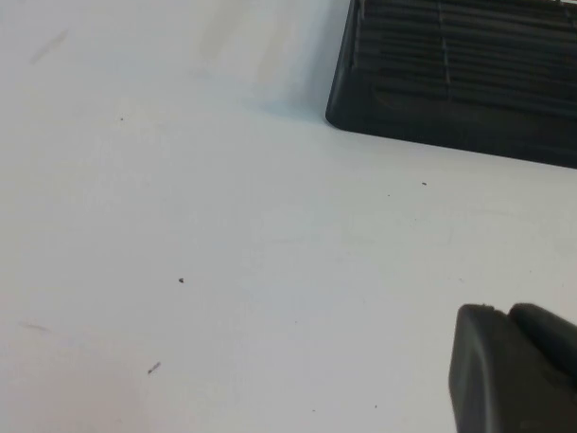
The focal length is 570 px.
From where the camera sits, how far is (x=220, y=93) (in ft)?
1.426

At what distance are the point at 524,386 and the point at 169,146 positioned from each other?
332 mm

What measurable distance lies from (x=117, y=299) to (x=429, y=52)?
29.2 centimetres

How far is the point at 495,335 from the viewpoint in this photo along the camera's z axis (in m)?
0.099

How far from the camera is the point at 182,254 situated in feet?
1.035

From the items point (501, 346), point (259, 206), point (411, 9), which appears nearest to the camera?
point (501, 346)

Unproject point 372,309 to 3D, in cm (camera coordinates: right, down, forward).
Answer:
(4.2, 4.7, 28.9)

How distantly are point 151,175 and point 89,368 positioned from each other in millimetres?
138

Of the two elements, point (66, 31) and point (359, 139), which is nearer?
point (359, 139)

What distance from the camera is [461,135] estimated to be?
0.386 meters

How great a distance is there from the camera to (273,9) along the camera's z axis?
21.15 inches

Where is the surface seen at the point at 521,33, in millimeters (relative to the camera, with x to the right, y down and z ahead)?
(187, -147, 467)

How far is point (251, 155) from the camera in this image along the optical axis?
379 millimetres

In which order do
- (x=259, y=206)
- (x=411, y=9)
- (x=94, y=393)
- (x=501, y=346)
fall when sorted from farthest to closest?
(x=411, y=9), (x=259, y=206), (x=94, y=393), (x=501, y=346)

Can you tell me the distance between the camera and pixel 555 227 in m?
0.336

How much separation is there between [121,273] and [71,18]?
0.307 metres

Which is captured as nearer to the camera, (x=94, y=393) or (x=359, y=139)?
(x=94, y=393)

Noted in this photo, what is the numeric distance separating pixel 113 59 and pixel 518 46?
0.318 metres

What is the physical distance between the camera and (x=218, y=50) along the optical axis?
1.578 feet

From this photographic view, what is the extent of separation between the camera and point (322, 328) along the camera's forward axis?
28.0cm

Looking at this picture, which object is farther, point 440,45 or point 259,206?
point 440,45

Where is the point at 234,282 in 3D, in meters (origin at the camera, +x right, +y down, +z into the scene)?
(-0.029, 0.035, 0.301)

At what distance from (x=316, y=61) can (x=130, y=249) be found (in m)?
0.238
